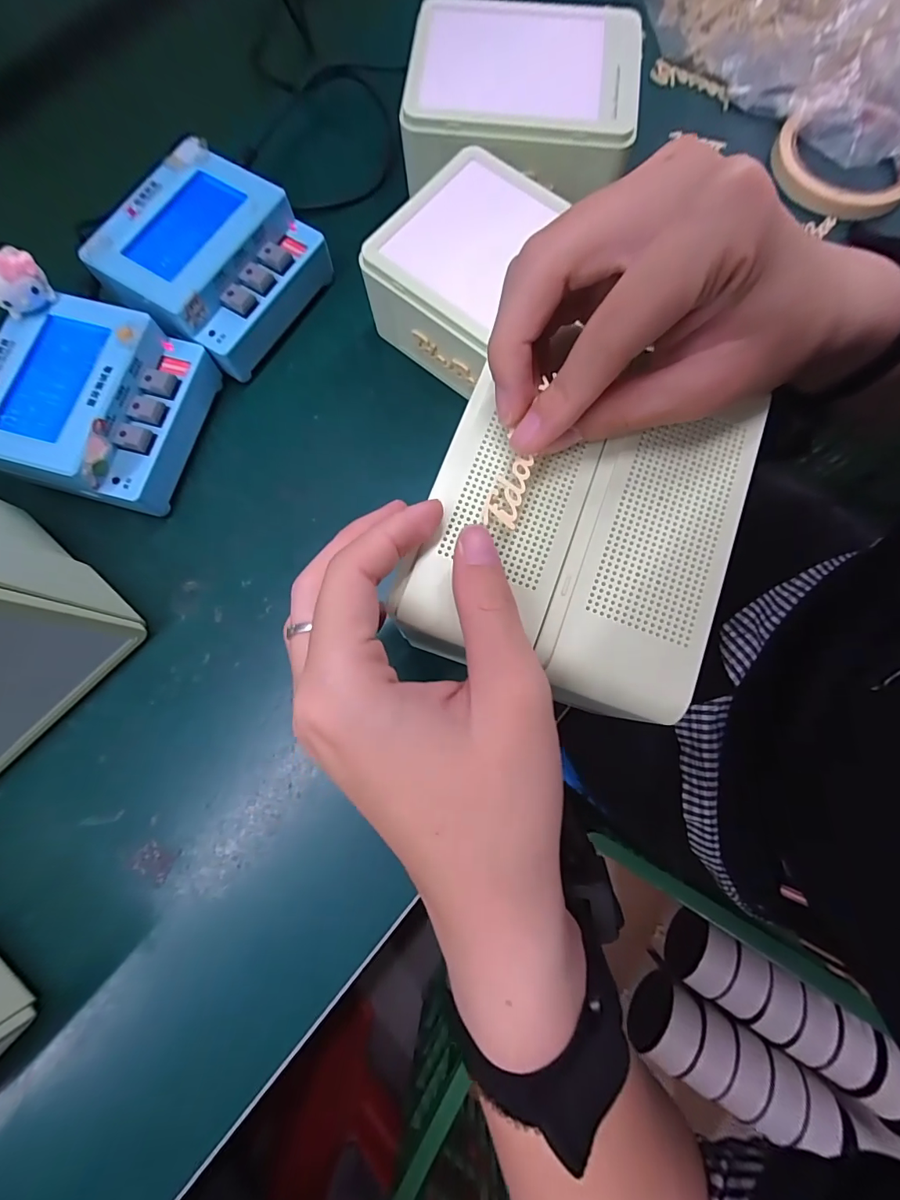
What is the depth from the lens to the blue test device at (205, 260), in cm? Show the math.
Edges: (133, 190), (294, 322)
Physical span across the line of sight ≈ 13.0 cm
Apparent span = √((294 − 133)² + (322 − 190)²) = 208 px
Focal length ≈ 460 px
Depth = focal length × physical span / apparent span = 460 × 13.0 / 208 = 28.8 cm
